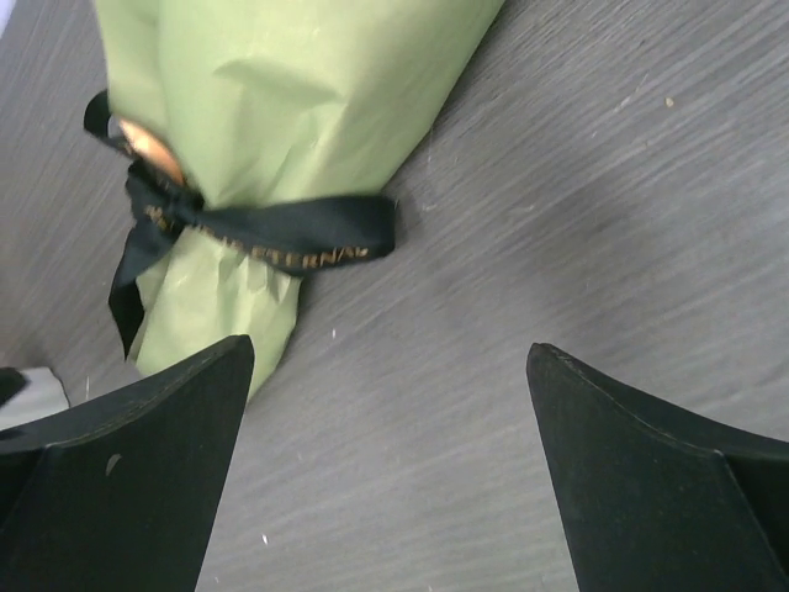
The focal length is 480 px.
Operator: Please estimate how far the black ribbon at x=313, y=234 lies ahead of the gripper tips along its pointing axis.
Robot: About 82 mm, forward only.
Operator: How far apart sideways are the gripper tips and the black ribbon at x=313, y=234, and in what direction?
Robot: Close to 36 mm to the left.
